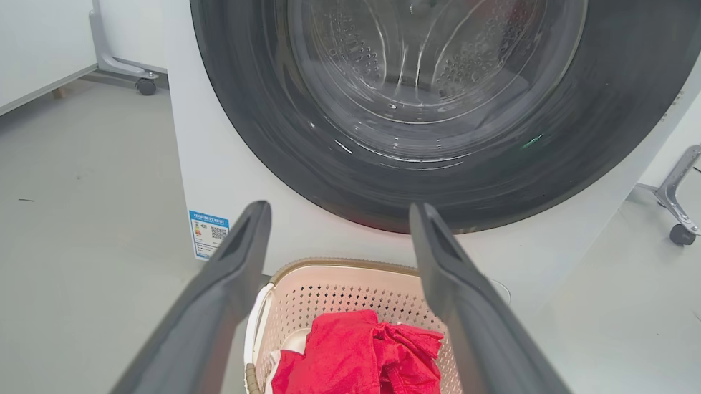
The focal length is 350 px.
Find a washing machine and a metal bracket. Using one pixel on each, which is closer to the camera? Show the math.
Washing machine: pixel (434, 52), depth ~ 39.2 cm
Metal bracket: pixel (666, 192), depth ~ 94.9 cm
Depths: 39.2 < 94.9
Closer: washing machine
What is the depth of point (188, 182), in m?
0.502
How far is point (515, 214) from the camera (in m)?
0.398
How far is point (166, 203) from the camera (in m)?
0.652
